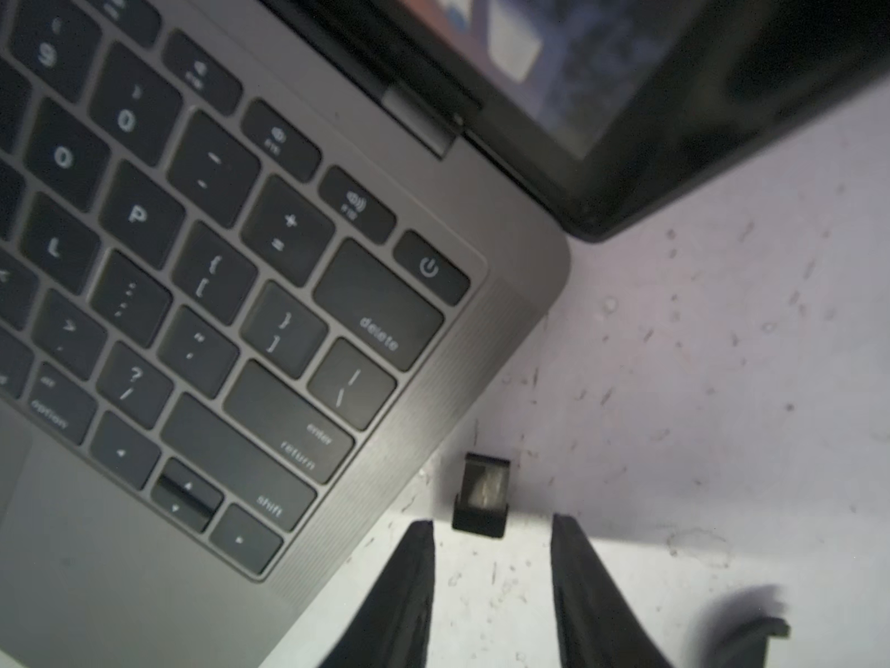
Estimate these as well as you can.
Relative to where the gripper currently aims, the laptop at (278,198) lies 4.5 cm left and 7.5 cm up.
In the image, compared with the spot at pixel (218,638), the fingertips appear higher.
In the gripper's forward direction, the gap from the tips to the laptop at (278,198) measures 1.8 cm.
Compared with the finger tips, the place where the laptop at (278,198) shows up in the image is higher.
